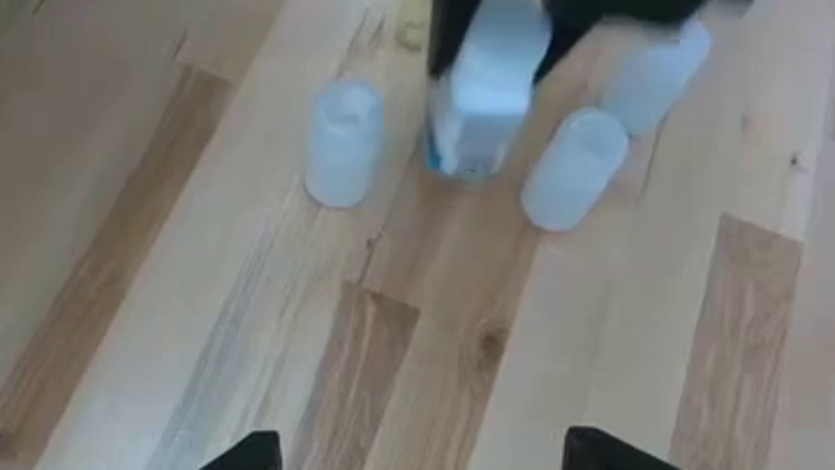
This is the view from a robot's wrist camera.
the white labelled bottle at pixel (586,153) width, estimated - 3.2cm
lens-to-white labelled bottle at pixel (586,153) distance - 33.2cm
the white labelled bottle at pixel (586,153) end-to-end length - 6.3cm
